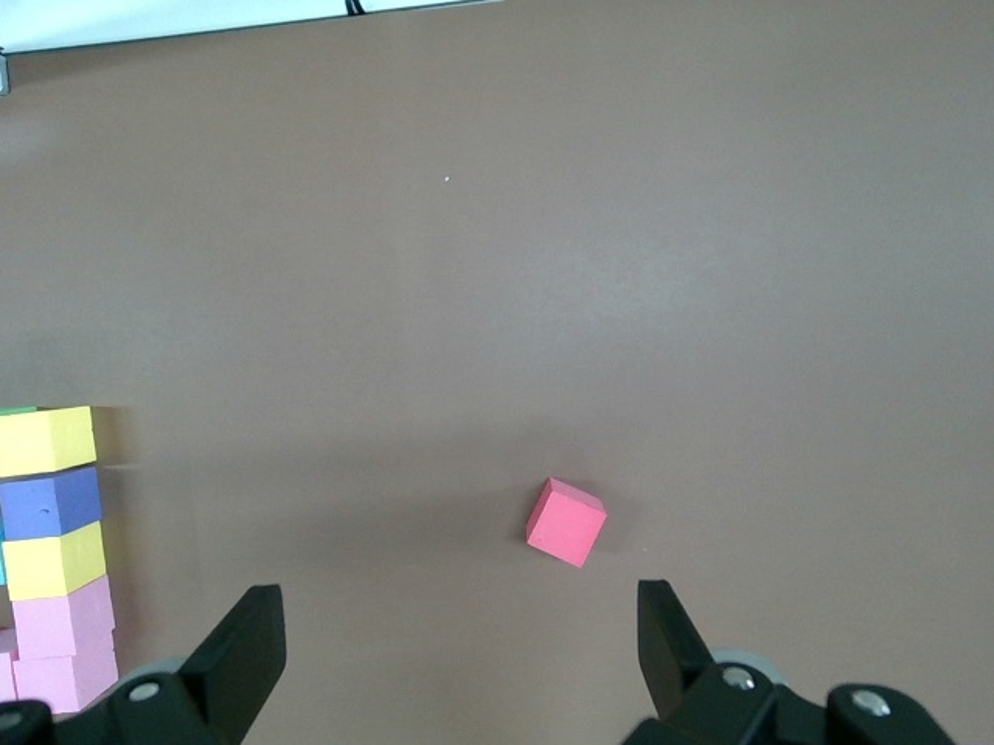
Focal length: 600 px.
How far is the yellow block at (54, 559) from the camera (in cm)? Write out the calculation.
Real size ~ 6.1 cm
Edges: (50, 538), (62, 595)
Size in the image = sqrt((62 - 50)**2 + (595 - 538)**2) = 58 px
Distance = focal length * real size / size in the image = 600 * 6.1 / 58 = 63.1 cm
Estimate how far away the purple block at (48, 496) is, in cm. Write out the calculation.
Real size ~ 6.4 cm
Edges: (45, 475), (56, 536)
Size in the image = sqrt((56 - 45)**2 + (536 - 475)**2) = 62 px
Distance = focal length * real size / size in the image = 600 * 6.4 / 62 = 61.9 cm
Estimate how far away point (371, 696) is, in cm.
66.5
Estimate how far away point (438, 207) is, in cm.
63.4
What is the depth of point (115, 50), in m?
0.642
